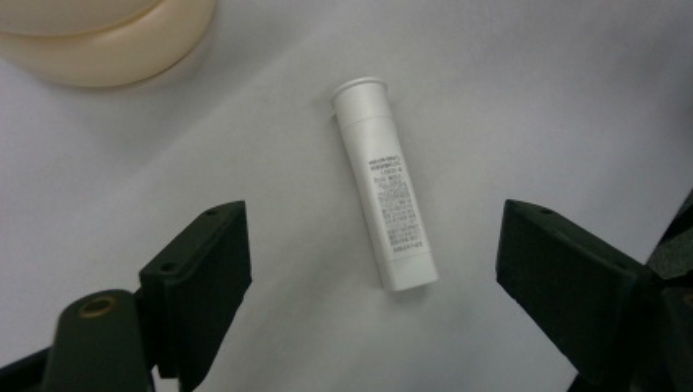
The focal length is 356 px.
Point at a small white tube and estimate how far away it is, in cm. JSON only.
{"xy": [384, 185], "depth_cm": 14.5}
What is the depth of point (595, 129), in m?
0.19
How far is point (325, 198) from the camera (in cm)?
16.6
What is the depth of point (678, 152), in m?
0.19
